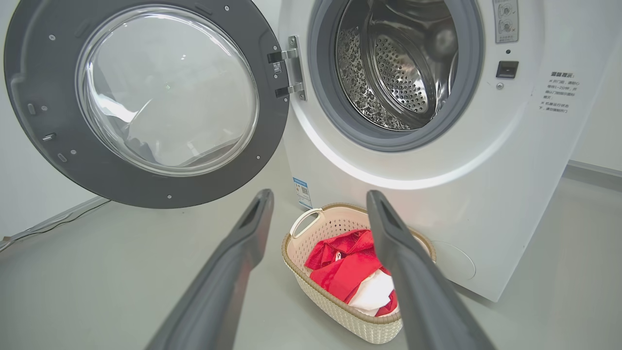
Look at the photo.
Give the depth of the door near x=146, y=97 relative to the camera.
385 mm.
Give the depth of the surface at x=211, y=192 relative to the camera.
518 mm.
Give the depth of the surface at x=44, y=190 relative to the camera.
876 mm.
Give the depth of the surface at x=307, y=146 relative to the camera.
609 mm.
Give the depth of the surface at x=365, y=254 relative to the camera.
538 mm.
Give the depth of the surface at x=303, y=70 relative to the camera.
522 mm.
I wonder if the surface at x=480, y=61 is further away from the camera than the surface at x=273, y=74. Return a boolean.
False
